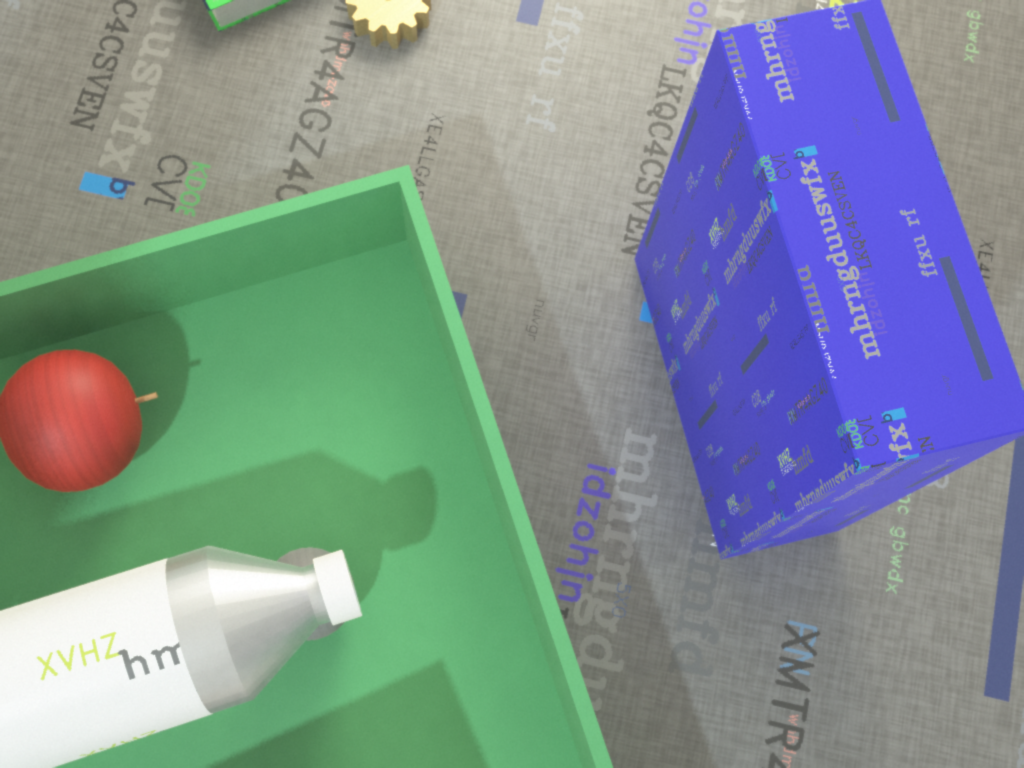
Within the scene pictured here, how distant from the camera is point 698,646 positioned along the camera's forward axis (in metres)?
0.589

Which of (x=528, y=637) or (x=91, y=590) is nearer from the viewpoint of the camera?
(x=91, y=590)

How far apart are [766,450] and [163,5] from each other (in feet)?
1.389

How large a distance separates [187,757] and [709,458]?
28.2cm

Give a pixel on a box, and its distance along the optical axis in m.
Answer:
(818, 286), 0.404 m

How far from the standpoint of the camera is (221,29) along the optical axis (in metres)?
0.669

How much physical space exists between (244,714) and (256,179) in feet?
0.905

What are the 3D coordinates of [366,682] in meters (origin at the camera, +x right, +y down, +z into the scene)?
(-0.069, 0.142, 0.576)

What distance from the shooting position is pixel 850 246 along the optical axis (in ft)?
1.338

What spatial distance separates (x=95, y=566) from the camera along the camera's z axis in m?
0.586

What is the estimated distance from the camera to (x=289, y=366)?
61.6 cm

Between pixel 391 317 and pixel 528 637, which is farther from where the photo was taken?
pixel 391 317

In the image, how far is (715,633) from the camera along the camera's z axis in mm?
591

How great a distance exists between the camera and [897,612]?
59.7cm

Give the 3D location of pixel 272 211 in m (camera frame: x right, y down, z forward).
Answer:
(-0.111, -0.080, 0.562)

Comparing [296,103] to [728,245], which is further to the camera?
[296,103]

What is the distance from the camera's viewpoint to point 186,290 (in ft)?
1.990

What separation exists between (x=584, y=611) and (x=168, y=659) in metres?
0.203
